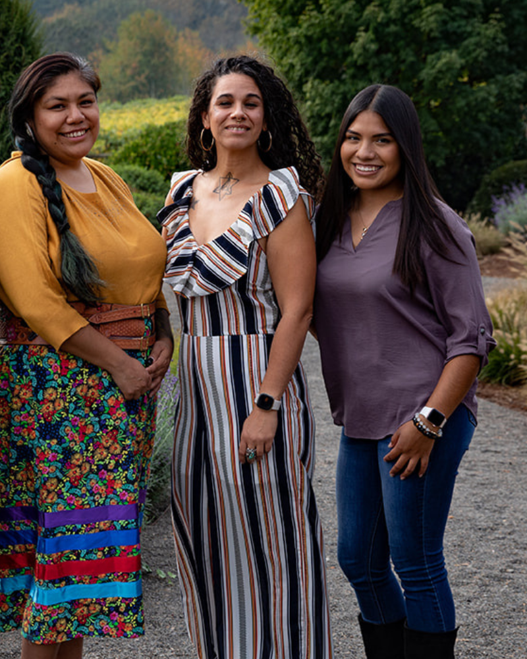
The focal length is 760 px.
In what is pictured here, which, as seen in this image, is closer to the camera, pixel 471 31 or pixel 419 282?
pixel 419 282

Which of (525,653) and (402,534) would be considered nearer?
(402,534)

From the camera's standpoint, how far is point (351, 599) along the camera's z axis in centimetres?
340

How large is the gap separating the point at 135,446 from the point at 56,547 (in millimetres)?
376

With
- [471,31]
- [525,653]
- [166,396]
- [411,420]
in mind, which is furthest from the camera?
[471,31]

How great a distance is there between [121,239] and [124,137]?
20160 millimetres

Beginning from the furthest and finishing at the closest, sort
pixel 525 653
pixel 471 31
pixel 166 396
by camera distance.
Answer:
pixel 471 31, pixel 166 396, pixel 525 653

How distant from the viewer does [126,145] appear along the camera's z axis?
15.2m

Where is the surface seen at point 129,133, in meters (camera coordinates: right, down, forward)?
(-3.81, -5.58, 21.67)

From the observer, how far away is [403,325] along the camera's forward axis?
7.29ft

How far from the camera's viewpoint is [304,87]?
18.8 meters

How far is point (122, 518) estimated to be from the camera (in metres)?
2.34

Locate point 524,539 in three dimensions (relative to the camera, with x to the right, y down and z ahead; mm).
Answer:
(1377, 1106, 4016)

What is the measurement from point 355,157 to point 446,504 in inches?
42.5

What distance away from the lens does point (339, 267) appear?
7.63 ft

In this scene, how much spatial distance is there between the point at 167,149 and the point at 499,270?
6.50 meters

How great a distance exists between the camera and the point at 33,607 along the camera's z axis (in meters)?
2.30

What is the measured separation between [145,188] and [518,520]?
947 cm

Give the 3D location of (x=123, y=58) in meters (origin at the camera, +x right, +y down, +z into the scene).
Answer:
(-12.44, -24.09, 67.69)

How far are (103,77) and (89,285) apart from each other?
72138mm

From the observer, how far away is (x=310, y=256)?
2.38 metres

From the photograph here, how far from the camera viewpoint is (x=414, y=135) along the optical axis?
90.1 inches
